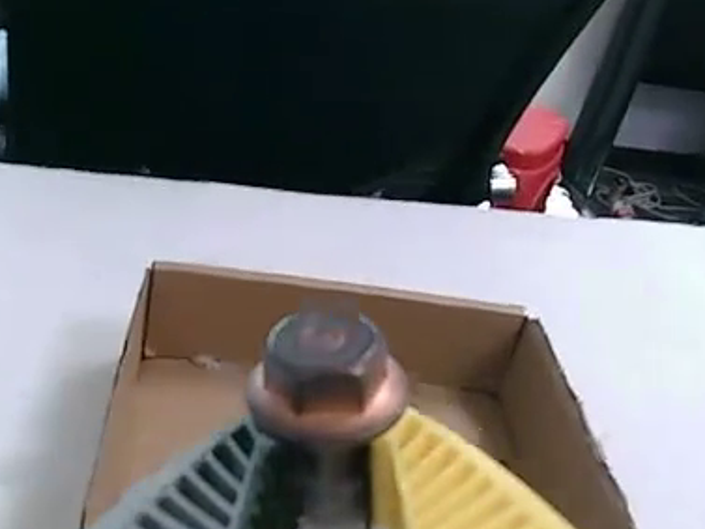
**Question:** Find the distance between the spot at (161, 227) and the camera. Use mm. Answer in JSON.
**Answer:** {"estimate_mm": 420}

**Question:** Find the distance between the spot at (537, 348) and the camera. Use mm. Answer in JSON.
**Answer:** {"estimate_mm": 331}

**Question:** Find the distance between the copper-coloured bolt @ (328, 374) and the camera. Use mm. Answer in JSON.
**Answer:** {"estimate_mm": 105}

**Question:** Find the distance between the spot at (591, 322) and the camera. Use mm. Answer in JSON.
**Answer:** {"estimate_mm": 431}

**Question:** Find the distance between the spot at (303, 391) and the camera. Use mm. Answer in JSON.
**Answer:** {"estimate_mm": 106}

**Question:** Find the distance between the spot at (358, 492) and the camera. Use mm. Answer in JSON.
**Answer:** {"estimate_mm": 119}

